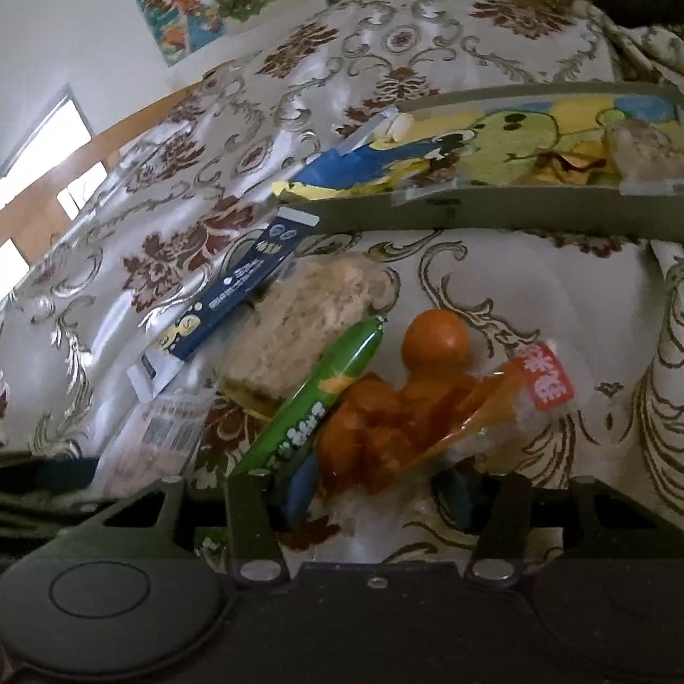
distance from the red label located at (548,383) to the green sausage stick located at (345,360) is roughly 94 mm
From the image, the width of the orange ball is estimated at 31 mm.
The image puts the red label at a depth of 120 mm.
